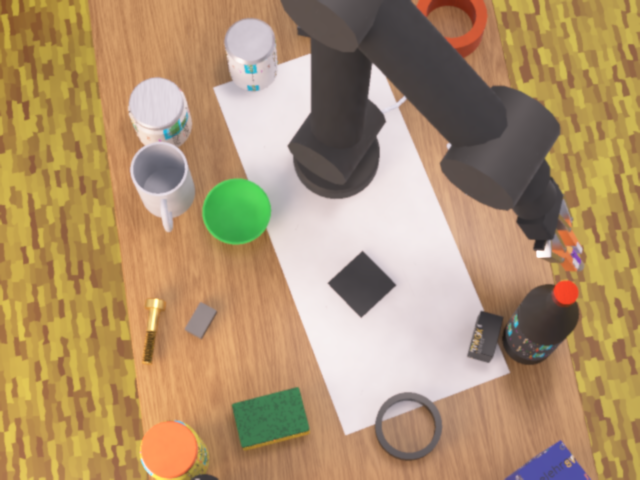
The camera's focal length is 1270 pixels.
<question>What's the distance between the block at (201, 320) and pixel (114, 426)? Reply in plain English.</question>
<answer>Roughly 0.91 m in a straight line.</answer>
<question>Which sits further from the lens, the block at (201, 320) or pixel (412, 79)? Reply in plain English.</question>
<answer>The block at (201, 320) is further.</answer>
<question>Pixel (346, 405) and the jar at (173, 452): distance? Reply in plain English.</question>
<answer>It's about 0.28 m.</answer>
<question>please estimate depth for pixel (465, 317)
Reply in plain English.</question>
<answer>I'd say 1.85 m.</answer>
